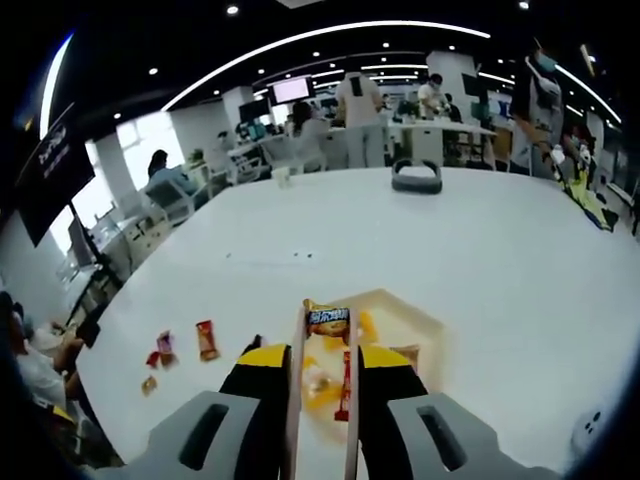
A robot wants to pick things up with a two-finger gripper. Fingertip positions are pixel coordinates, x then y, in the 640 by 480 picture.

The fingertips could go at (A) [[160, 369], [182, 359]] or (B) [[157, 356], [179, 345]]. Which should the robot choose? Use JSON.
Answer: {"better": "B", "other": "slips"}

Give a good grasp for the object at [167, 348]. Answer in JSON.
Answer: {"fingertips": [[157, 355], [177, 343]]}

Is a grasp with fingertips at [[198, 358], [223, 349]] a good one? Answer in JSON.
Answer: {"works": true}

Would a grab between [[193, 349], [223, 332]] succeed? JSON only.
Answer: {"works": true}

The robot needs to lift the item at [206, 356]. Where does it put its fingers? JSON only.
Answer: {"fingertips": [[197, 346], [219, 335]]}

